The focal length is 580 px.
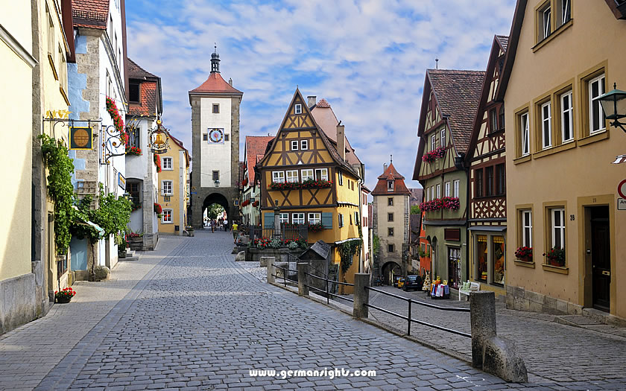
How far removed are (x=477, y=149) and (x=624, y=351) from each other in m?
14.3

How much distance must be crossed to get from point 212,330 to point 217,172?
54.1 metres

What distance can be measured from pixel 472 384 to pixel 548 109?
35.6ft

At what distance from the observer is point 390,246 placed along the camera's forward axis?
6184cm

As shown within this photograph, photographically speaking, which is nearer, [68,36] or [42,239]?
[42,239]

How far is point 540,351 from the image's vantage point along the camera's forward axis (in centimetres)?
812

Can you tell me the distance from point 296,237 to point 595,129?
2105 cm

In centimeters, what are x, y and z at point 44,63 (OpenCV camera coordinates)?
(-537, -264, 1150)

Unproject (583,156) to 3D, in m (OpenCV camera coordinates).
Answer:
(5.92, -0.85, 12.59)

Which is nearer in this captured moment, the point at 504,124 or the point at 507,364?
the point at 507,364

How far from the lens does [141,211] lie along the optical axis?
33.8 metres

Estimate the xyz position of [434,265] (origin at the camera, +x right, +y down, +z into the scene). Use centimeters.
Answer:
(570, 330, 2708)

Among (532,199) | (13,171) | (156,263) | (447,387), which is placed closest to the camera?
(447,387)

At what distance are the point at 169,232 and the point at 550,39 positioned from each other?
4286 centimetres

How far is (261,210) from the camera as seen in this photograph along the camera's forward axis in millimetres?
33969

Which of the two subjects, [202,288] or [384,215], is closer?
[202,288]

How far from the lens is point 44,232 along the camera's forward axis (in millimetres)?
11430

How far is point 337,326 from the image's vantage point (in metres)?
10.0

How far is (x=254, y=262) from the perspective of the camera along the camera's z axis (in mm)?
26859

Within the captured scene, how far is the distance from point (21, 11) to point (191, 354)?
22.3 feet

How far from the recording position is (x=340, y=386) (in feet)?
20.0

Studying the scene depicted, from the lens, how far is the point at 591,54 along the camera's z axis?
40.2 feet

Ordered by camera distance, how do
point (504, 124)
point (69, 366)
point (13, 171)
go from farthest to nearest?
point (504, 124)
point (13, 171)
point (69, 366)
